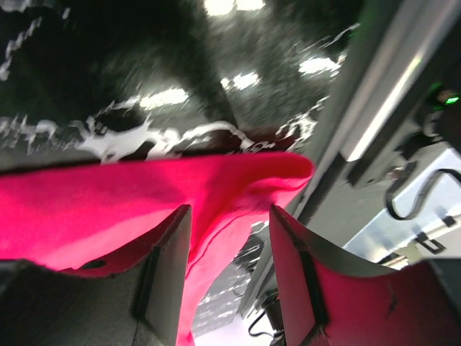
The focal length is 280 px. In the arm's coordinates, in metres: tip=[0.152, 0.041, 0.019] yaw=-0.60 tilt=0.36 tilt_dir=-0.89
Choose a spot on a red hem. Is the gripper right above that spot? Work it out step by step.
Red hem: at (238, 194)
Where the gripper would land: (221, 192)
Gap right in the image ~ 0.008 m
Gap up in the image ~ -0.004 m
Image right, in the arm's axes = (cos(yaw), sin(yaw)) = (cos(-0.60), sin(-0.60)) = (0.825, -0.565)
Image up, in the arm's axes = (-sin(yaw), cos(yaw)) = (0.565, 0.825)
Move = gap right * image right + gap up * image up = 0.008 * (0.825, -0.565) + (-0.004) * (0.565, 0.825) = (0.004, -0.008) m
New position = tip + move = (0.152, 0.041) + (0.004, -0.008) = (0.156, 0.033) m
Distance to move = sqrt(0.004**2 + (-0.008)**2) = 0.009 m
Lined up (within 0.02 m)? 0.009 < 0.02, so yes
